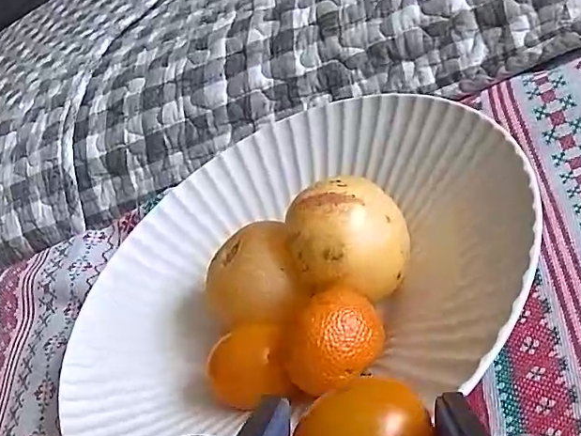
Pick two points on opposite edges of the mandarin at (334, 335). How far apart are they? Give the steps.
Real span ≈ 3.5 cm
Opposite edges: (287, 361), (378, 313)
Span in pixels = √((378 - 287)² + (361 - 313)²) = 103 px
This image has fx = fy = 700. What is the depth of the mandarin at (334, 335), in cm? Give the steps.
Distance from the camera = focal length · real span / span in pixels = 700 · 3.5 / 103 = 23.8 cm
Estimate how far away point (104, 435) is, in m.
0.26
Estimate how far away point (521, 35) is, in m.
0.33
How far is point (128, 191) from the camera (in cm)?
42.0
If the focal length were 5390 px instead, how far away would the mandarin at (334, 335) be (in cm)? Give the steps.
Distance from the camera = focal length · real span / span in pixels = 5390 · 3.5 / 103 = 183.2 cm
